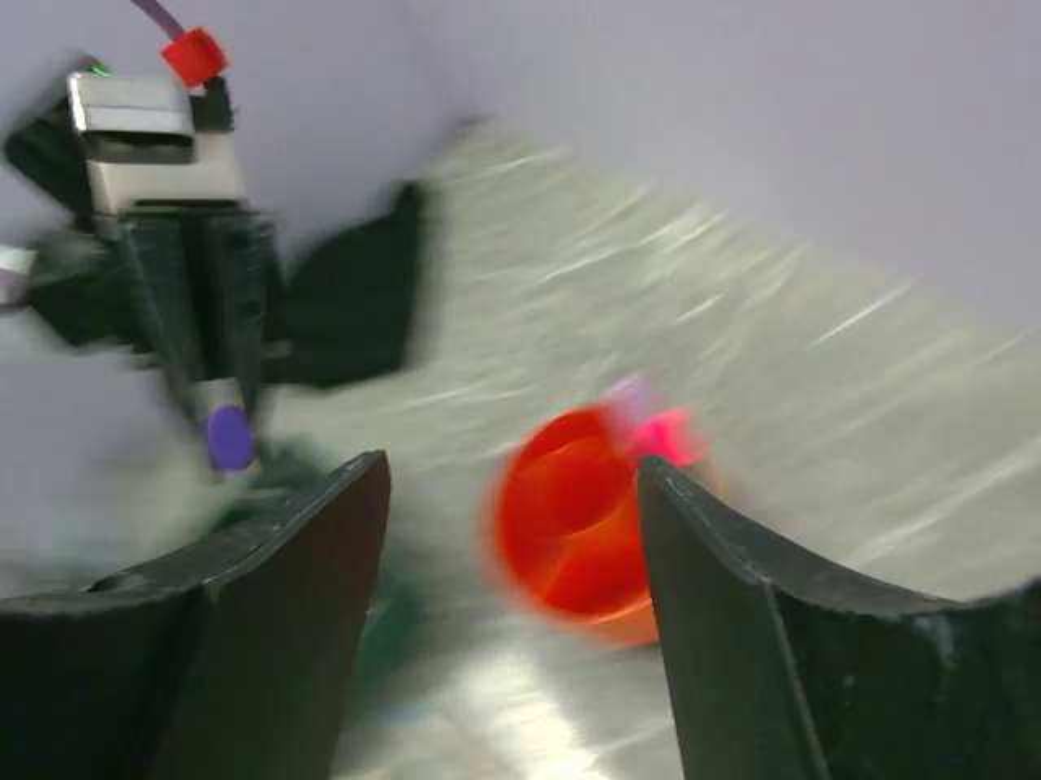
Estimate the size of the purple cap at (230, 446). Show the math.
Real size ≈ 2.8 cm
Edges: (224, 407), (234, 469)
Size in the image = √((234 − 224)² + (469 − 407)²) = 63 px
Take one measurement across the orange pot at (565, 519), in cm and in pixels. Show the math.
Real size ≈ 13.8 cm
Edges: (552, 421), (578, 626)
Size in the image = √((578 − 552)² + (626 − 421)²) = 207 px
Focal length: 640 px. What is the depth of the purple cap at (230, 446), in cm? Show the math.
Distance = focal length × real size / size in the image = 640 × 2.8 / 63 = 28.4 cm
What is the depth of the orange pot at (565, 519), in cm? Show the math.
Distance = focal length × real size / size in the image = 640 × 13.8 / 207 = 42.7 cm
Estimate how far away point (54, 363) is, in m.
0.803
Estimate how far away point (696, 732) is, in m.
0.094
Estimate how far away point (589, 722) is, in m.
0.439
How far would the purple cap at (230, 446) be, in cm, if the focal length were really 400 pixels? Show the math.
Distance = focal length × real size / size in the image = 400 × 2.8 / 63 = 17.8 cm
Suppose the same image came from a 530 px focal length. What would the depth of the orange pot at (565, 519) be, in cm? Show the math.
Distance = focal length × real size / size in the image = 530 × 13.8 / 207 = 35.3 cm
